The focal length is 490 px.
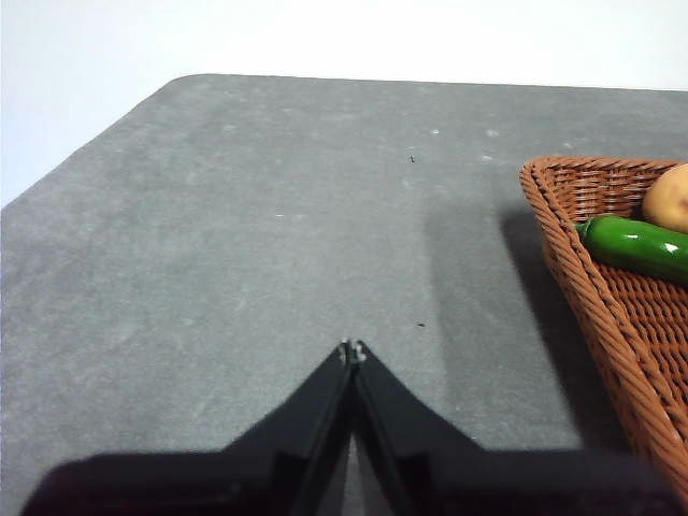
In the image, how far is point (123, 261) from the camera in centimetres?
35.1

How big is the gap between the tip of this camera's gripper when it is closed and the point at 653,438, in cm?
12.1

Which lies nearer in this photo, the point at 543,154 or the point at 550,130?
the point at 543,154

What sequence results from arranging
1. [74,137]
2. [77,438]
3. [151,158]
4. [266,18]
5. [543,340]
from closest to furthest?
[77,438]
[543,340]
[151,158]
[266,18]
[74,137]

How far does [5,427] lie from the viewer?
240 mm

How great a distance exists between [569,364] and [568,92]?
53.7 cm

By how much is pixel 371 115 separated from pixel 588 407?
446 millimetres

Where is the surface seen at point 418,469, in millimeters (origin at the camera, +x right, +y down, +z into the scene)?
(8, 27, 63)

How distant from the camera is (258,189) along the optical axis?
17.47 inches

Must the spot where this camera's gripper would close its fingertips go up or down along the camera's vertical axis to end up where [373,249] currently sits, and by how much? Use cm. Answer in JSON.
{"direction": "up", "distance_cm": 3.4}

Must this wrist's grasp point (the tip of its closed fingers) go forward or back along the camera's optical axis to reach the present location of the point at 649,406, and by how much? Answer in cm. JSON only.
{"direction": "forward", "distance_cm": 4.9}

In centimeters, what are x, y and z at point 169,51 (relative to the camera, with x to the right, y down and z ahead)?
(-26.6, -30.3, 71.6)

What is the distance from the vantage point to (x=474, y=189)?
0.449 metres

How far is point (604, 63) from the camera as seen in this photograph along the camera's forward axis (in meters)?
0.698

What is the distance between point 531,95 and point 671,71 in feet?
0.692

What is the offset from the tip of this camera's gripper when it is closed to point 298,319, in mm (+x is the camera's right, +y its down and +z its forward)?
(-34, 11, 173)

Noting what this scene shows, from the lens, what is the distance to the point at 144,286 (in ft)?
1.078

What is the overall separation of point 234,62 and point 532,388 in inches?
25.47

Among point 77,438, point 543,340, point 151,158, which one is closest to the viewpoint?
point 77,438

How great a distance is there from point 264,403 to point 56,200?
0.297m

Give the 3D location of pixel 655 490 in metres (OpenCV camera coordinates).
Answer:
(0.032, 0.025, 0.052)

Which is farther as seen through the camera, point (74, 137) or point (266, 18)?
point (74, 137)

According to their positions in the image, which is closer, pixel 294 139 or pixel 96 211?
pixel 96 211

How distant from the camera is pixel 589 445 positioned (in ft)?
0.775

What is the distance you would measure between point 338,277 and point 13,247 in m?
0.243

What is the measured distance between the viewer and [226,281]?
0.335 meters

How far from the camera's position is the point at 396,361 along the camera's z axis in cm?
27.8
